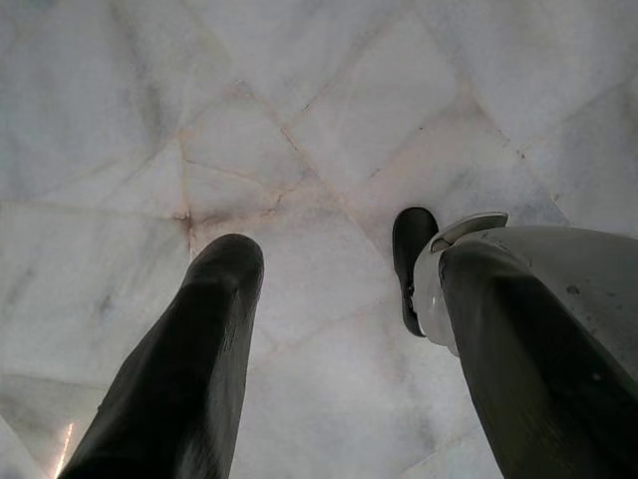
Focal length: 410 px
what is distance of the spot at pixel 215,152 to the camera
Give it in inches. Answer in a sentence.
Along the camera's viewing axis, the spot at pixel 215,152 is 25.6in out.
What is the direct line distance between the spot at pixel 215,152 and the spot at pixel 295,215 in inches? Answer in a sentence.
The 3D distance between the spot at pixel 215,152 and the spot at pixel 295,215 comes to 6.5in.
Along the viewing direction, how far away is the spot at pixel 534,210 in inches? Answer in a sentence.
Relative to the camera, the spot at pixel 534,210 sits at a depth of 23.7in.
Depth estimate for the spot at pixel 407,110, please. Give it in inches. Answer in a sentence.
Relative to the camera, the spot at pixel 407,110 sits at a depth of 24.0in.
The spot at pixel 333,373 closer than 50in to the lens? True or false?
true
